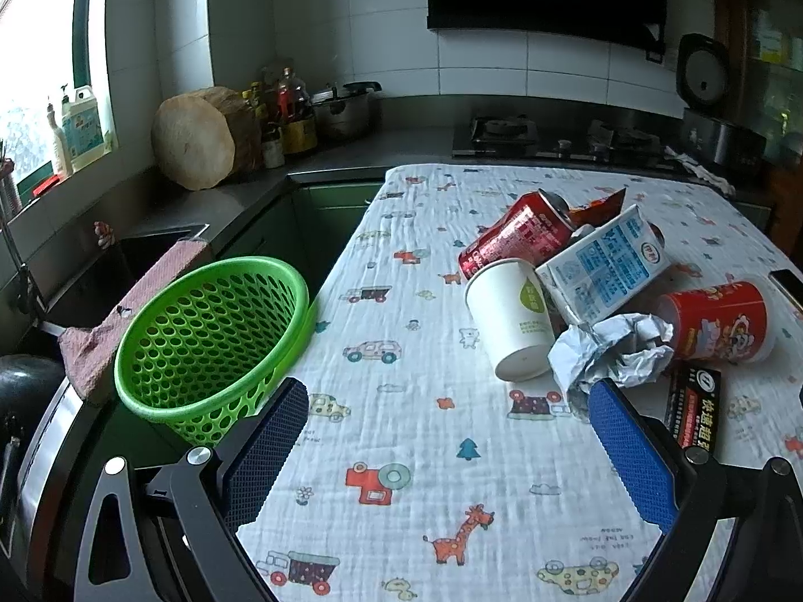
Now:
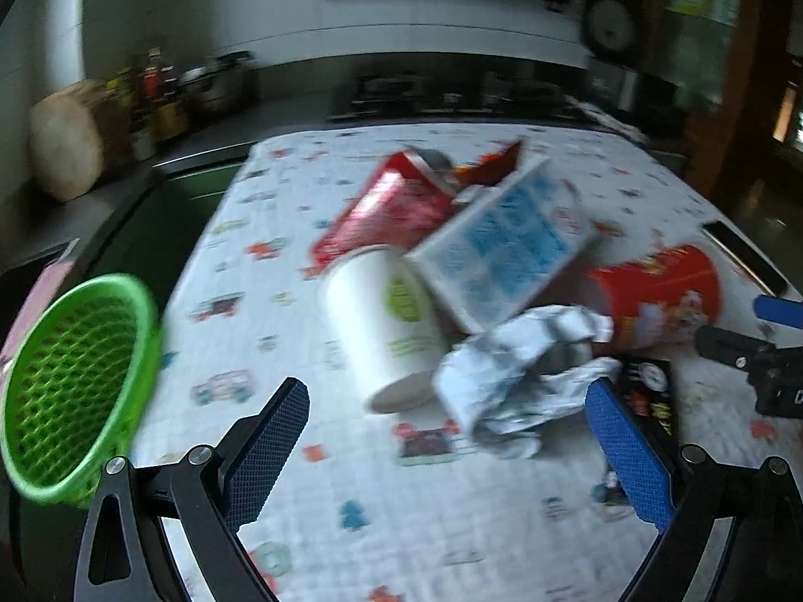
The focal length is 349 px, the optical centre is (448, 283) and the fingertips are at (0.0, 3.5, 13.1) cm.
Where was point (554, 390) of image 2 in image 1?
[629, 365]
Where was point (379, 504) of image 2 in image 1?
[488, 444]
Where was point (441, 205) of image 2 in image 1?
[560, 235]
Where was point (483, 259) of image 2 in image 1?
[589, 273]
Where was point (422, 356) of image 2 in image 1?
[542, 335]
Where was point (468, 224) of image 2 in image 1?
[580, 248]
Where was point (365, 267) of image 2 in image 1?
[504, 272]
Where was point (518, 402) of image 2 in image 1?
[603, 370]
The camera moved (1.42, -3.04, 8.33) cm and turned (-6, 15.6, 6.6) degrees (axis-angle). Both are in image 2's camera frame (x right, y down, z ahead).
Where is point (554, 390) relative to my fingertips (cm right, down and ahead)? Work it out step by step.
Match in image 1: (629, 365)
Lens distortion: large, but it has little effect on this depth
With the camera's turn undone = (629, 365) rotated by (6, -15.6, -6.6) degrees = (524, 307)
Disparity in y = 307 - 390 = -83 px
Pixels from centre = 307 - 283 = 24 px
Depth = (focal length * move down - pixels from centre * move ahead) / disparity = (349 * (-3.04) - 24 * 8.33) / (-83) = (-1060.96 - 199.92) / (-83) = -1260.88 / (-83) = 15.2 cm
Right of the camera ~ 4.9 cm
Down from the camera ~ 5.0 cm
From the fingertips = (right, down, depth) - fingertips = (4.9, 5.0, 15.2) - (0.0, 3.5, 13.1) = (4.9, 1.5, 2.1) cm
Would closing now pinch that exact spot? no
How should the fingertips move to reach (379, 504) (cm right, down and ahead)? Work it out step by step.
Match in image 1: (488, 444)
Lens distortion: too large to triangulate
Depth by eye ~ 15.9 cm
Right of the camera ~ -3.8 cm
Down from the camera ~ 12.0 cm
From the fingertips = (right, down, depth) - fingertips = (-3.8, 12.0, 15.9) - (0.0, 3.5, 13.1) = (-3.8, 8.5, 2.8) cm
Would closing now pinch that exact spot? no
